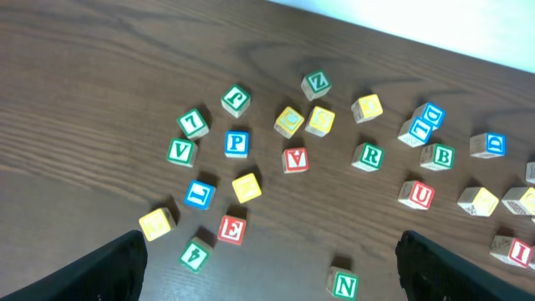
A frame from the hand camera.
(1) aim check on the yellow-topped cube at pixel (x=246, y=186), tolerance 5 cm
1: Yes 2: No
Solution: 2: No
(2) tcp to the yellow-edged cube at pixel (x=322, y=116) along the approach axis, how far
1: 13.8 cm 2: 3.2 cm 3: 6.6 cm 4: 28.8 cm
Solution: 4: 28.8 cm
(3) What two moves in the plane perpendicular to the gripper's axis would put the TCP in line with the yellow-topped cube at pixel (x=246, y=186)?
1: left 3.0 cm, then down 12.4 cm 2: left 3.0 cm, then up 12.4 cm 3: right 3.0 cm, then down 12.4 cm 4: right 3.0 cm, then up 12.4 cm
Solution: 1: left 3.0 cm, then down 12.4 cm
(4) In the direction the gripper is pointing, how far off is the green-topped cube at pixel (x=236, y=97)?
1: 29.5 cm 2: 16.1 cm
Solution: 1: 29.5 cm
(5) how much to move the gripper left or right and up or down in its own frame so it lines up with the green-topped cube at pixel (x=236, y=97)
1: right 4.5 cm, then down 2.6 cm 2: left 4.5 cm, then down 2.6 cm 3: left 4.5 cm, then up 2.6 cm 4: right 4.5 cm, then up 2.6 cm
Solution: 2: left 4.5 cm, then down 2.6 cm
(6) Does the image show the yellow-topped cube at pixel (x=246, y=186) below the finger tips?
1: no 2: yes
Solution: 1: no
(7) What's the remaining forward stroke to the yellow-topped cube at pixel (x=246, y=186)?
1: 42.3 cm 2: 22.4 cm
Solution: 2: 22.4 cm
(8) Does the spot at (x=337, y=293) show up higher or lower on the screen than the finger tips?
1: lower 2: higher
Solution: 1: lower
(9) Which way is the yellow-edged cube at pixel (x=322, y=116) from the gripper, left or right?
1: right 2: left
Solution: 1: right
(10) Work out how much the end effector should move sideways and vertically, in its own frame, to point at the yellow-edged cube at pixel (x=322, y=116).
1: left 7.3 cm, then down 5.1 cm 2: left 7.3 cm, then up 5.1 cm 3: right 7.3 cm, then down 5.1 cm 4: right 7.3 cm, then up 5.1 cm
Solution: 3: right 7.3 cm, then down 5.1 cm
